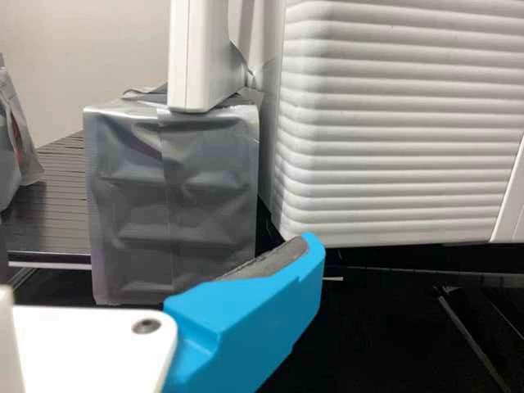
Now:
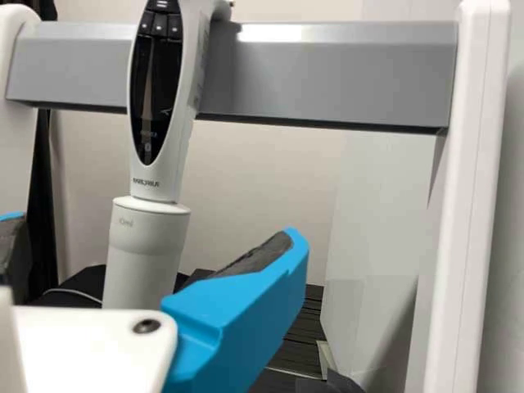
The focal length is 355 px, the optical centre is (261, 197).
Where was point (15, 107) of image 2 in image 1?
out of view
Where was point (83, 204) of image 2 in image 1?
out of view
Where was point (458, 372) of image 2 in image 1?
out of view
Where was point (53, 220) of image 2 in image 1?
out of view
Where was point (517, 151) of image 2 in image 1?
out of view
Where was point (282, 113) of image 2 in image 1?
out of view
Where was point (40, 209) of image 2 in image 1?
out of view
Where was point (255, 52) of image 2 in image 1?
out of view
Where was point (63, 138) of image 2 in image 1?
out of view
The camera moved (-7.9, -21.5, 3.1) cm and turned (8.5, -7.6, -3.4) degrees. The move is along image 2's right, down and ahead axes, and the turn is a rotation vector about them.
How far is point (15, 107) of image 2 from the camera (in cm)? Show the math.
Same point in image 1: out of view, so can't triangulate
Depth ≈ 23.0 cm
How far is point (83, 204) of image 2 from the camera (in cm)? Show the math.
Same point in image 1: out of view, so can't triangulate
Depth ≈ 110.2 cm
